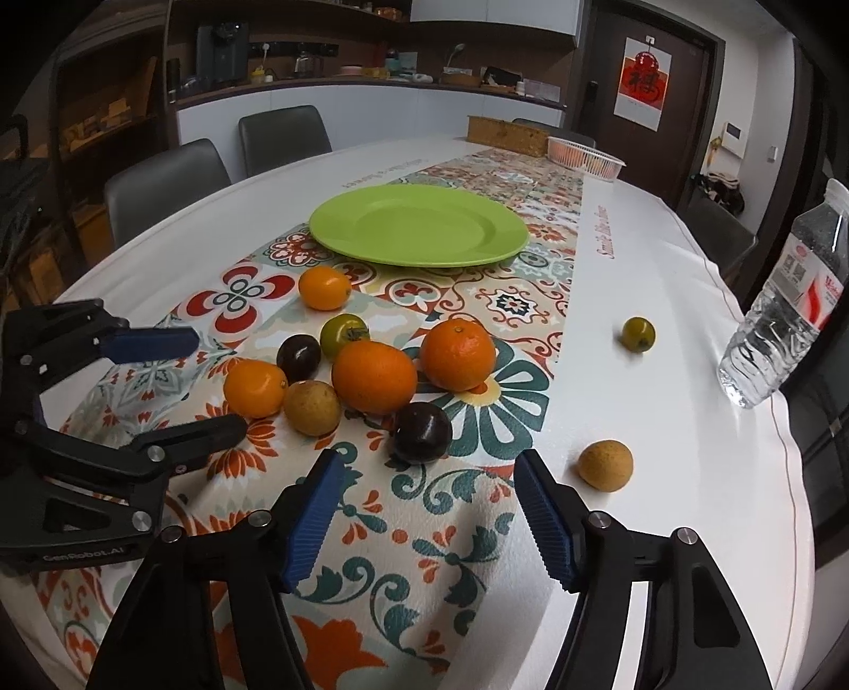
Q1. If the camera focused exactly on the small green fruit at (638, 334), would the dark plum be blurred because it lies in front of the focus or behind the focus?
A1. in front of the focus

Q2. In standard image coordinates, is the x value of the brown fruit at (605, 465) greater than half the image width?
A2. yes

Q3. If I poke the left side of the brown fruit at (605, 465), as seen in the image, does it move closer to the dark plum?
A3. no

